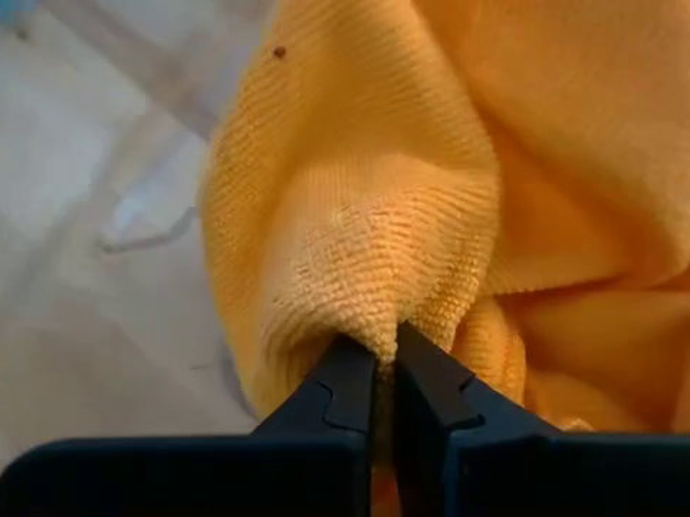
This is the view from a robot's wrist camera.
Which one is more distant from the lens: the point at (183,73) or the point at (557,157)?
=> The point at (183,73).
Of the point at (360,382) and the point at (390,76), which lies nearer to the camera?
=> The point at (360,382).
What depth does the camera see the point at (227,95) at? Round it.
=> 9 in.
